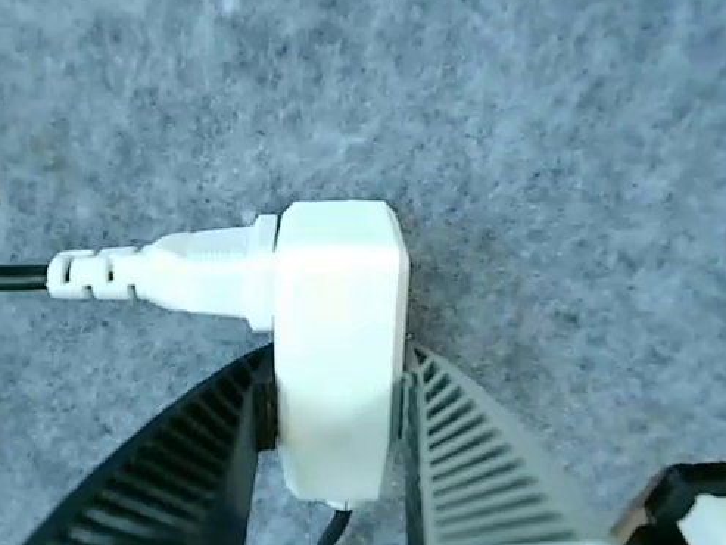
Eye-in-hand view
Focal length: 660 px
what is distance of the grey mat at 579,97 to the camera 11.9 centimetres
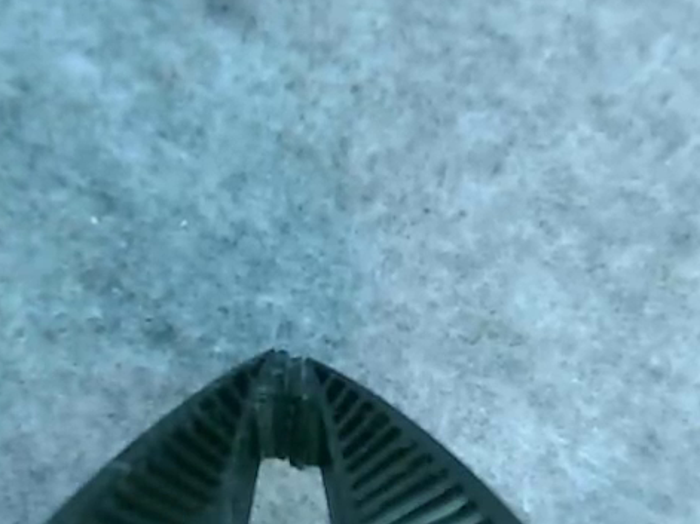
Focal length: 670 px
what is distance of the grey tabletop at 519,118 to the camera 12.2 centimetres
